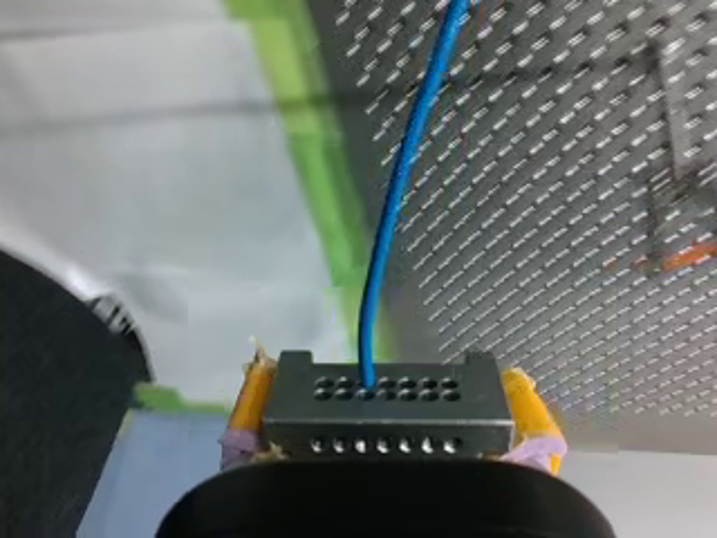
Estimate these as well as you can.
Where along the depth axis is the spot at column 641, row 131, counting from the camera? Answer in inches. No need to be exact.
16 inches
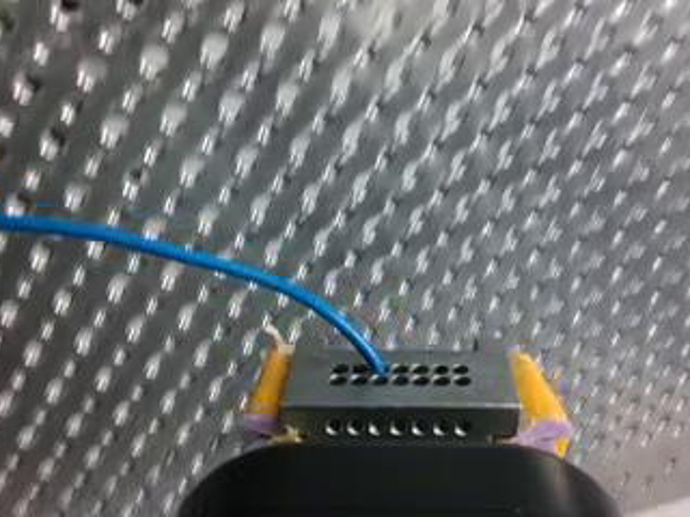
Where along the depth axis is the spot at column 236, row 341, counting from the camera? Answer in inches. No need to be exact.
11 inches
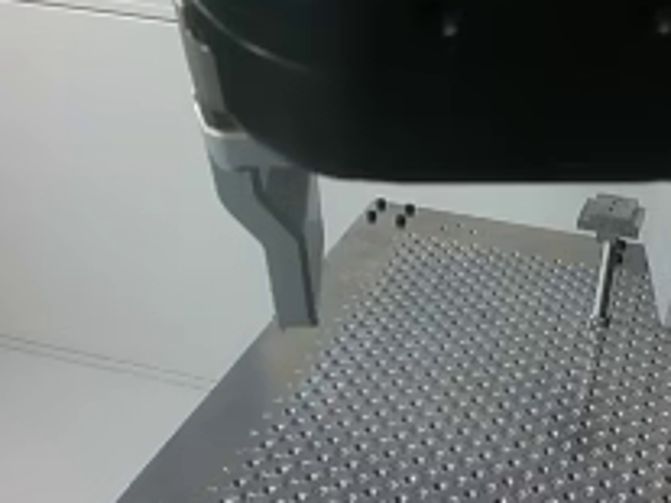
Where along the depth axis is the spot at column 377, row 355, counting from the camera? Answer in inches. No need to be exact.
30 inches
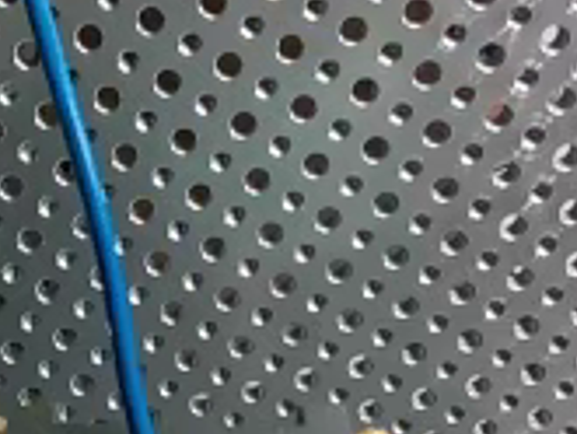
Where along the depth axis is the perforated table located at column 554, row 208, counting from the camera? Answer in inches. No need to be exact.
15 inches
